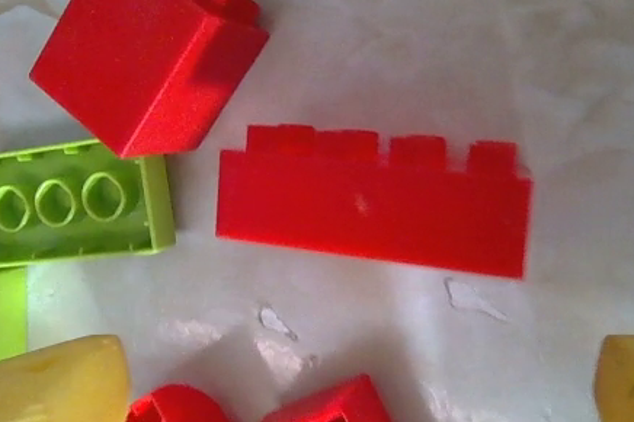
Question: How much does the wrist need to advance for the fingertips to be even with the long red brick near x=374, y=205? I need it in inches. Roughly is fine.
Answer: 1

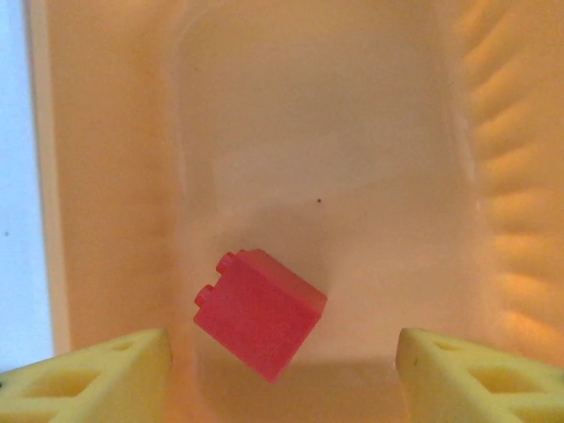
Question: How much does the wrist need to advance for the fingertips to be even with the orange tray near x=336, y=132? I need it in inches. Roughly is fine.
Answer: 3

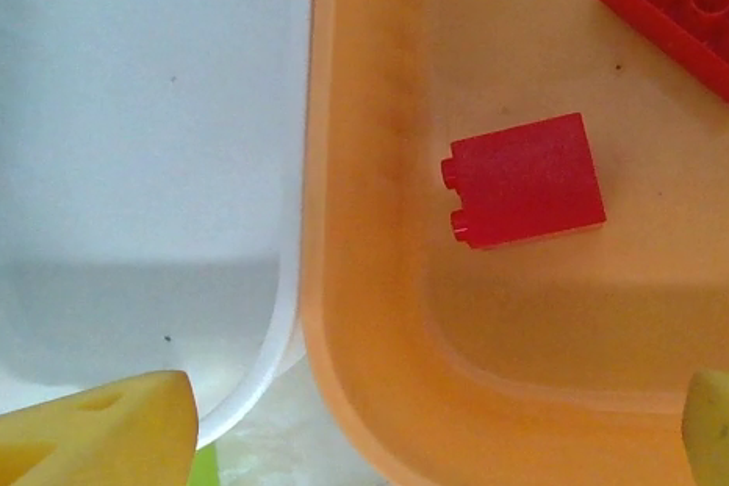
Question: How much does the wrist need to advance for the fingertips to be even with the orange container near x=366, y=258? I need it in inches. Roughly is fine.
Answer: 3

